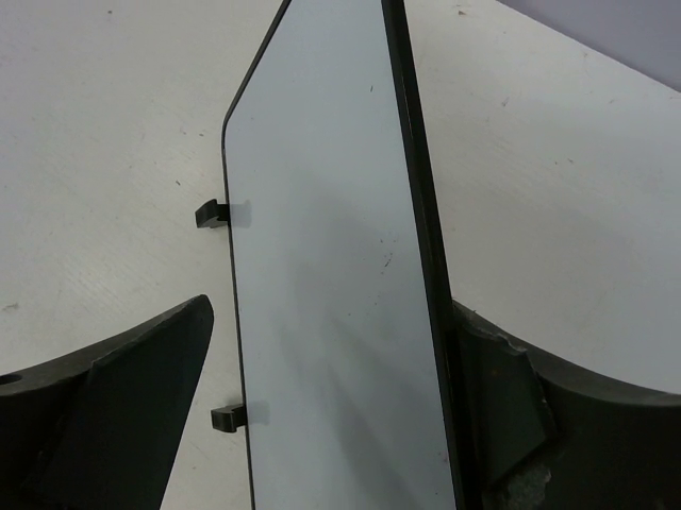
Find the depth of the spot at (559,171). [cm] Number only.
29.4
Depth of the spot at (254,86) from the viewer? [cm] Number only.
25.5
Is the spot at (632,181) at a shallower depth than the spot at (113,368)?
no
